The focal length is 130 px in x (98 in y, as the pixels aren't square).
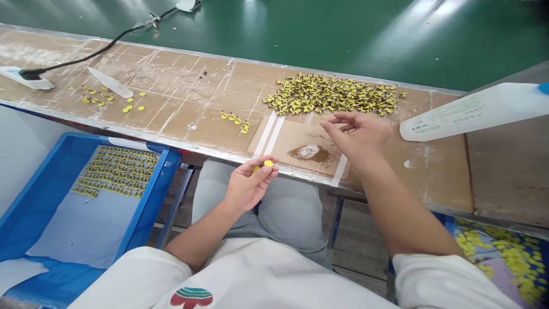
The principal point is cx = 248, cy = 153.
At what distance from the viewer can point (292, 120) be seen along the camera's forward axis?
360 mm

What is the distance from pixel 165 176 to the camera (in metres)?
0.541

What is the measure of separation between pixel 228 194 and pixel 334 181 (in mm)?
242

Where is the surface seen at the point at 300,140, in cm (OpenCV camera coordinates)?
(13.0, -4.3, 33.7)

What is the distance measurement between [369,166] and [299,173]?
129mm

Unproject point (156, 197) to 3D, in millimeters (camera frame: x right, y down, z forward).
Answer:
(-337, 215, 492)

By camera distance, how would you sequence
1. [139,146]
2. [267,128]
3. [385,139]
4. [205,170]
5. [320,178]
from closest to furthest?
[385,139]
[320,178]
[267,128]
[205,170]
[139,146]

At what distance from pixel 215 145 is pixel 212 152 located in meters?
0.025

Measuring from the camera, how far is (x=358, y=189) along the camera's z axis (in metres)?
0.301

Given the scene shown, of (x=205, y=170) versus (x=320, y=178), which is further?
(x=205, y=170)

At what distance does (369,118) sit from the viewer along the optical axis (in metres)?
0.222

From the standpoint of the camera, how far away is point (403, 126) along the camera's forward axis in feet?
1.085

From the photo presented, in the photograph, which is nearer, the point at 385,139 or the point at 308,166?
the point at 385,139

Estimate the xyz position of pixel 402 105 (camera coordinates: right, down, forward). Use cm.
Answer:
(41.6, -17.1, 36.2)

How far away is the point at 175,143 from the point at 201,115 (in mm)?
126

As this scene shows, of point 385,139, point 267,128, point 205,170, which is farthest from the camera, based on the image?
point 205,170

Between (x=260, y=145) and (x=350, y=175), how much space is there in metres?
0.225

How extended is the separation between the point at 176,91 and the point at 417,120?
625mm

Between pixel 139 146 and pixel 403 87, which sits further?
pixel 139 146

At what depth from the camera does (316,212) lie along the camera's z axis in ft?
1.186

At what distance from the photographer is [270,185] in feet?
1.352

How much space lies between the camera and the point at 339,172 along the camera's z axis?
0.309 m

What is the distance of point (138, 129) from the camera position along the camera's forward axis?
0.374 metres
